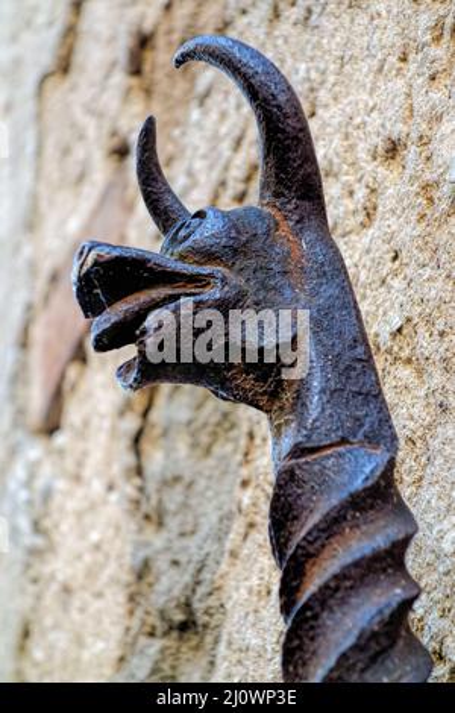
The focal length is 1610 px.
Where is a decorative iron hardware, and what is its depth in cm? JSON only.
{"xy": [302, 414], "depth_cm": 33.9}
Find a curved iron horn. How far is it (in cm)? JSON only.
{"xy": [270, 117], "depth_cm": 35.0}
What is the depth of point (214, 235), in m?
0.345
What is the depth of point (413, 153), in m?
0.430
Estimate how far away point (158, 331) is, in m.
0.331
